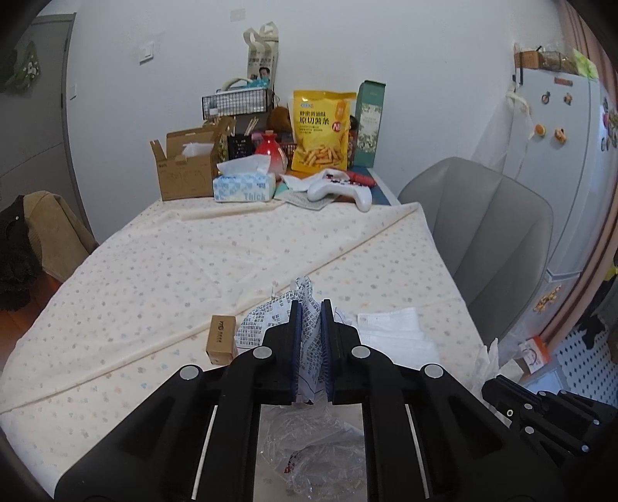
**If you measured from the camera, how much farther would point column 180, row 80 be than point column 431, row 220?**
Point column 180, row 80 sits 133 millimeters further back.

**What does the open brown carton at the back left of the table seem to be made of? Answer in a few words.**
Cardboard

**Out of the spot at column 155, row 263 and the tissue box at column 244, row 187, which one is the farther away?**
That's the tissue box.

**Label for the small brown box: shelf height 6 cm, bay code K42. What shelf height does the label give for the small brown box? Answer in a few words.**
6 cm

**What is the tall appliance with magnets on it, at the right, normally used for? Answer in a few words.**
Keeping food cold

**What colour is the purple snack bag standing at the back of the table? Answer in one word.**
Yellow

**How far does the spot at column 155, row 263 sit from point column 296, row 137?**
Just about 599 millimeters.

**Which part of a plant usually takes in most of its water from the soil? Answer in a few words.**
The roots

